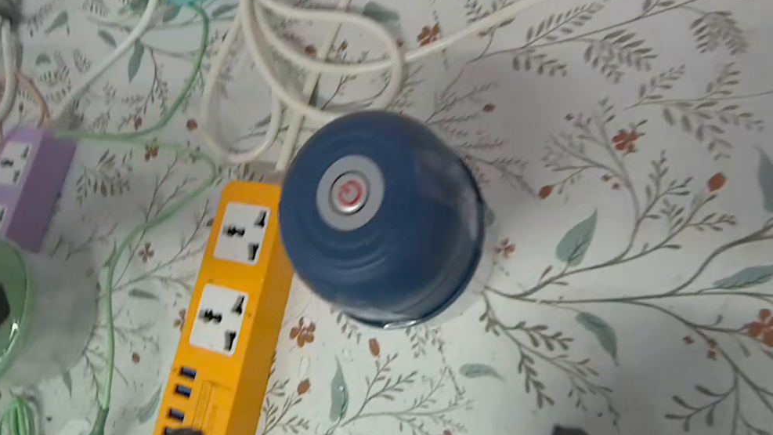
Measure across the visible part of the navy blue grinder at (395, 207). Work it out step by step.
Physical size ~ 7.9 cm
Edge pixels: (316, 294), (450, 148)
Size in the image = sqrt((450 - 316)**2 + (294 - 148)**2) = 198 px
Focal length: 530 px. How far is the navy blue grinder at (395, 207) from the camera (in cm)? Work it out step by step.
Distance from the camera = focal length * physical size / size in the image = 530 * 7.9 / 198 = 21.1 cm
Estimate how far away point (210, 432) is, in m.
0.294
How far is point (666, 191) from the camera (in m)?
0.280
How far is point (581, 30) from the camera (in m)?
0.328
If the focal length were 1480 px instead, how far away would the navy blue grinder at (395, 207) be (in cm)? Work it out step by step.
Distance from the camera = focal length * physical size / size in the image = 1480 * 7.9 / 198 = 59.1 cm
